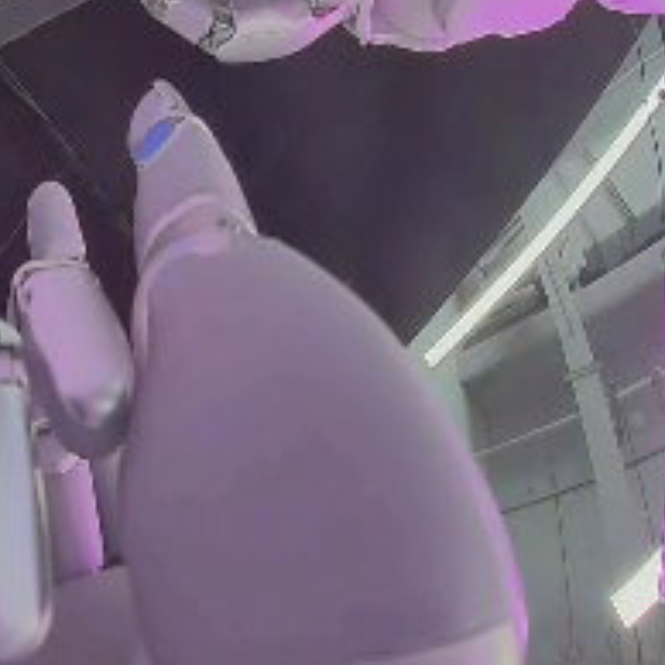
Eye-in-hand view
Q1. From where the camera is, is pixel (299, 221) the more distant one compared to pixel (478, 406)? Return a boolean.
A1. false

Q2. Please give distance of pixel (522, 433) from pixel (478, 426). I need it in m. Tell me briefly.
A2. Roughly 0.34 metres.

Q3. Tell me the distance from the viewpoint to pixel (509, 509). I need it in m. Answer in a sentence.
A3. The depth is 2.72 metres.

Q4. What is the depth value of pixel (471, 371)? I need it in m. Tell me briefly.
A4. Somewhere near 3.16 metres.

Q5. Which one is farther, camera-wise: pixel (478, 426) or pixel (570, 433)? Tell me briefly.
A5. Pixel (478, 426), I'd say.

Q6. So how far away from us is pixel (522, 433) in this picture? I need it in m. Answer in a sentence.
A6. Its depth is about 2.89 metres.

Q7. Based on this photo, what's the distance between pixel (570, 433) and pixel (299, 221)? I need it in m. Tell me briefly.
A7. Straight line: 2.30 metres.

